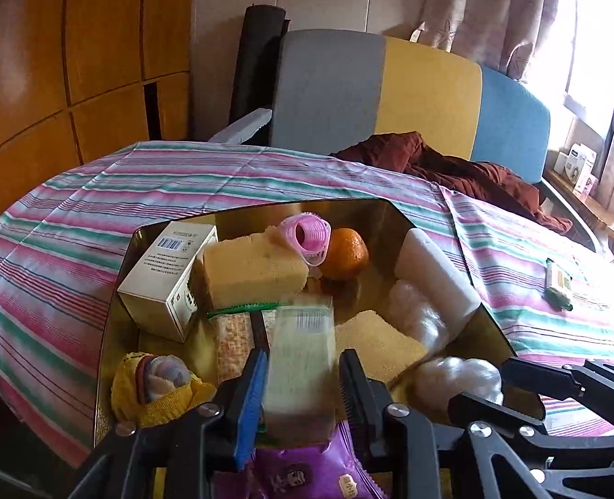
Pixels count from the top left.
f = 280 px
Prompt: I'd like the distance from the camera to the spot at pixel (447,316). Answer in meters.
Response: 0.200 m or so.

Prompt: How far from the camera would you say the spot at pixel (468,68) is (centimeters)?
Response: Depth: 76.6 cm.

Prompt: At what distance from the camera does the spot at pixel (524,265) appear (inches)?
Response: Estimated at 13.3 in.

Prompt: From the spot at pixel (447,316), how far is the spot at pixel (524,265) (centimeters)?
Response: About 26.5 cm, straight-line.

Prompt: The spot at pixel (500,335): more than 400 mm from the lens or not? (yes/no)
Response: no

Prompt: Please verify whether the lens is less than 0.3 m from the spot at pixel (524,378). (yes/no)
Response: yes

